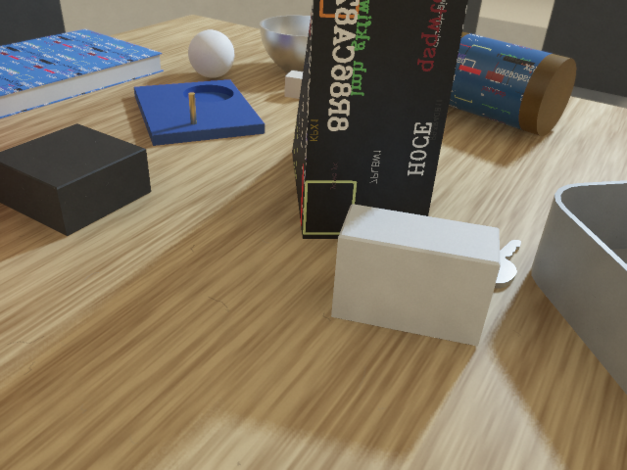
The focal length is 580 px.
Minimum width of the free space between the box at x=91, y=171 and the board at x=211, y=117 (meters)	0.050
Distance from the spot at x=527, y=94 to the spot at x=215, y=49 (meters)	0.271
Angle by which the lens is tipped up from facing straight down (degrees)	57
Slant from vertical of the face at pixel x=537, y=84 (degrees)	29
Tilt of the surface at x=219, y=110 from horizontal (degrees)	0
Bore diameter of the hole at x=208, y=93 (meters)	0.043
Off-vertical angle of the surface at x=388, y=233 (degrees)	90
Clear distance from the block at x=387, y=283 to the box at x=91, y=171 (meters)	0.144
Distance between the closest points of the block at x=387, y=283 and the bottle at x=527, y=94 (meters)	0.218
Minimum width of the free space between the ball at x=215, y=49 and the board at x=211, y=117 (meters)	0.017
